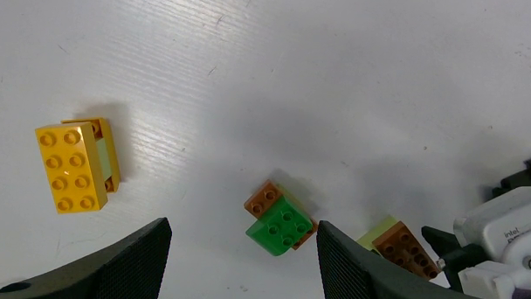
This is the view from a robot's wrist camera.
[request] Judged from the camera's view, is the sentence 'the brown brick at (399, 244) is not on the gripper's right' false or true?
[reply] false
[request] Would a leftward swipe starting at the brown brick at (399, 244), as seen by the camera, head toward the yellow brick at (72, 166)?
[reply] yes
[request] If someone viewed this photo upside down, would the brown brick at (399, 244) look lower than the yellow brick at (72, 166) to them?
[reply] no
